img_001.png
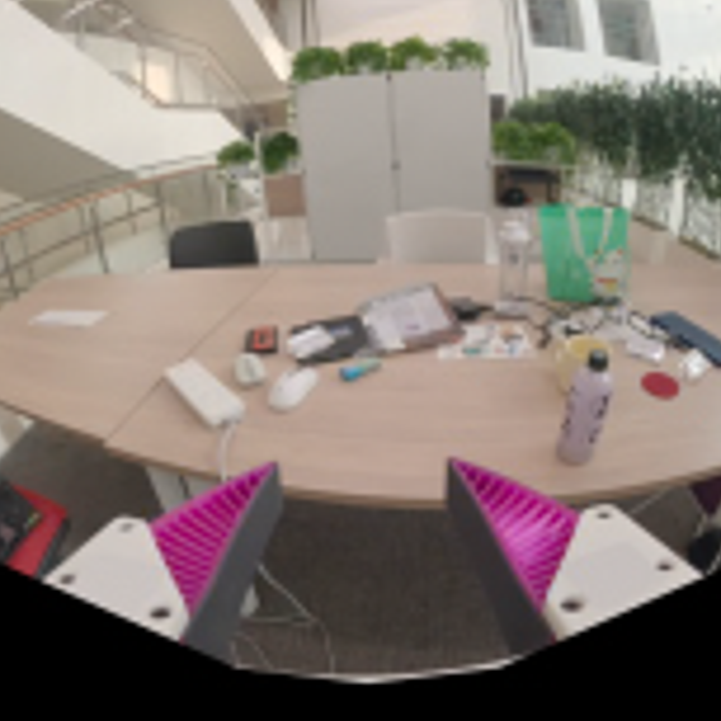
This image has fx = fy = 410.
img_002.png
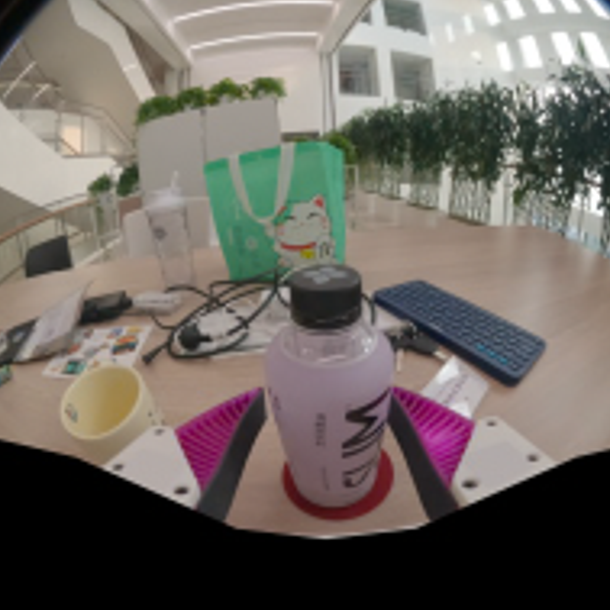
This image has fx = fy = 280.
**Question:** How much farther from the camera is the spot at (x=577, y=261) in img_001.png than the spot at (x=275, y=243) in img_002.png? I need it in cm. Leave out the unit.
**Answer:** 44.7

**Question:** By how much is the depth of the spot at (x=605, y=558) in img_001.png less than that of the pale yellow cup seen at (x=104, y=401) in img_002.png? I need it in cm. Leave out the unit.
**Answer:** 13.1

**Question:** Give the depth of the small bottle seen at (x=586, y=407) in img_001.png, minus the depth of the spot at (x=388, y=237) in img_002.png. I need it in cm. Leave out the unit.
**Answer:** -36.0

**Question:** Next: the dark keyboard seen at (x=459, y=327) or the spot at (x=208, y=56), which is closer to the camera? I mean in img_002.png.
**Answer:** dark keyboard seen at (x=459, y=327)

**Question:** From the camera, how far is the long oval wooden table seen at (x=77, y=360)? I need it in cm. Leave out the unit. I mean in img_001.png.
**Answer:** 94.2

